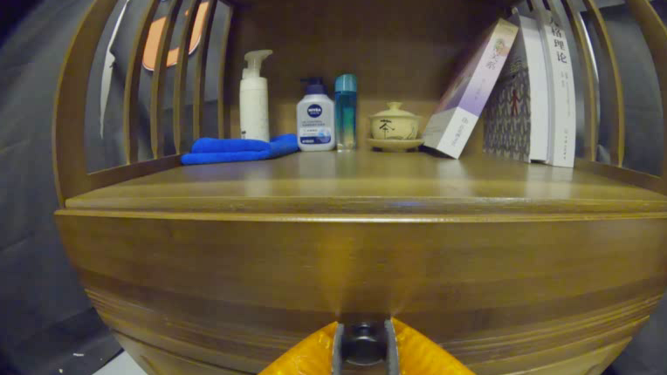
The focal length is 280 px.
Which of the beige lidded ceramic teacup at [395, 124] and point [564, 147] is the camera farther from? The beige lidded ceramic teacup at [395, 124] is deeper.
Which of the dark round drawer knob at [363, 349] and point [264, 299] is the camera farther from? Point [264, 299] is deeper.
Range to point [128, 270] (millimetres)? Point [128, 270] sits about 150mm away.
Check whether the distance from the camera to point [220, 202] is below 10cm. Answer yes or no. no
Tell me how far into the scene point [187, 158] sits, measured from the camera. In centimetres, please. About 34.4cm from the camera.
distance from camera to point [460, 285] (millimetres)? Point [460, 285] sits about 118mm away.
